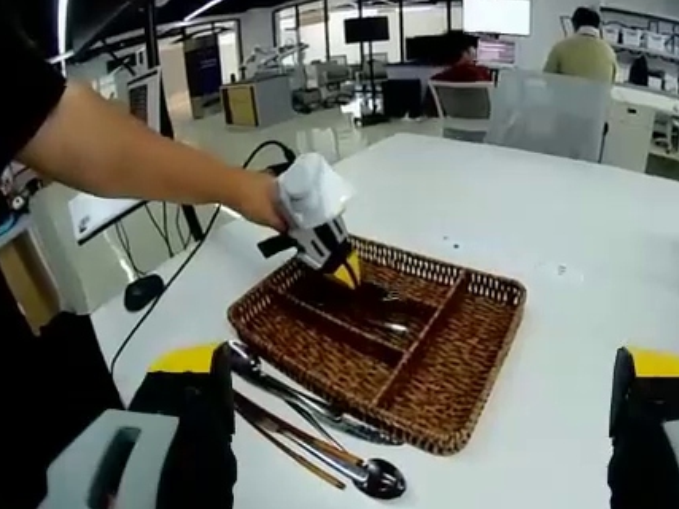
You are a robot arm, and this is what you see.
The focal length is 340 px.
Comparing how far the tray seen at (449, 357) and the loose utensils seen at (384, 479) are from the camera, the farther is the tray.
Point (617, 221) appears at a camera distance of 55.2 cm.
